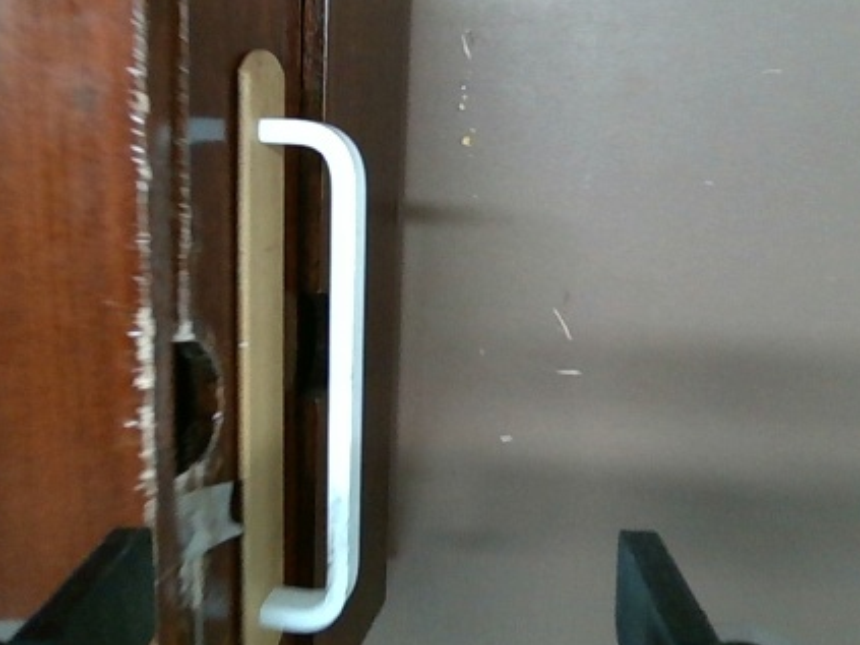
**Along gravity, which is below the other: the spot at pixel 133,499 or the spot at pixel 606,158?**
The one that's lower is the spot at pixel 606,158.

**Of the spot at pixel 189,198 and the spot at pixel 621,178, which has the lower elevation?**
The one that's lower is the spot at pixel 621,178.

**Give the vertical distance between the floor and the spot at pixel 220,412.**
Relative to the floor, the height of the spot at pixel 220,412 is 17.8 centimeters.

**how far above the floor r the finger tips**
To bring its tips level with the floor, the hand must descend 22.8 centimeters.

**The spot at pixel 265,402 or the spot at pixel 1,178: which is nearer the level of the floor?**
Of the spot at pixel 265,402 and the spot at pixel 1,178, the spot at pixel 265,402 is lower.

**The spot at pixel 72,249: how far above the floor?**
The spot at pixel 72,249 is 20.8 centimeters above the floor.

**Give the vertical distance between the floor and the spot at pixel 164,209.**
Relative to the floor, the height of the spot at pixel 164,209 is 20.0 centimeters.

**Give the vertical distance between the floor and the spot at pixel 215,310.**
Relative to the floor, the height of the spot at pixel 215,310 is 18.0 centimeters.

